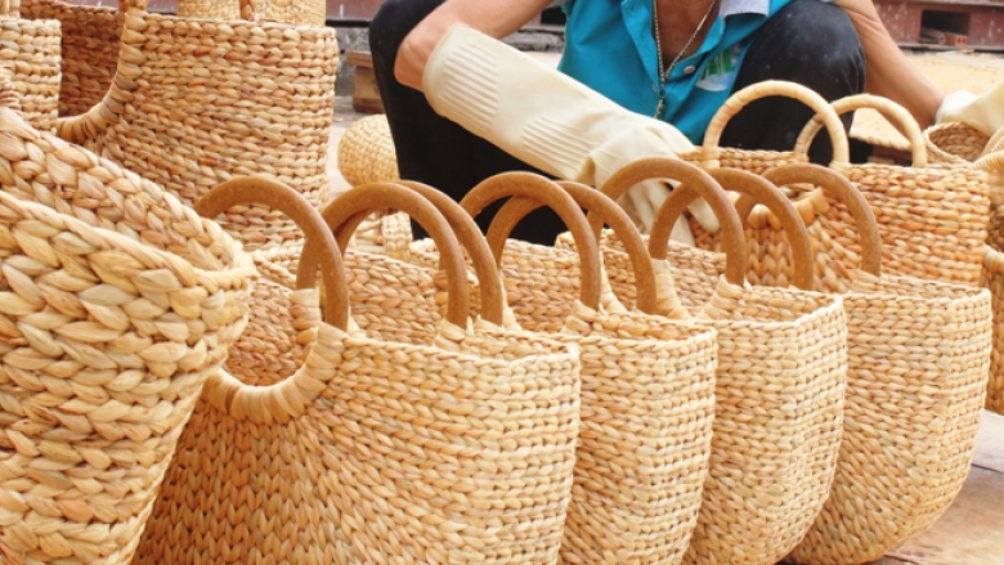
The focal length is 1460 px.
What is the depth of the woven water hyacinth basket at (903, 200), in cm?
176.2
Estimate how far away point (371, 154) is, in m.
3.648
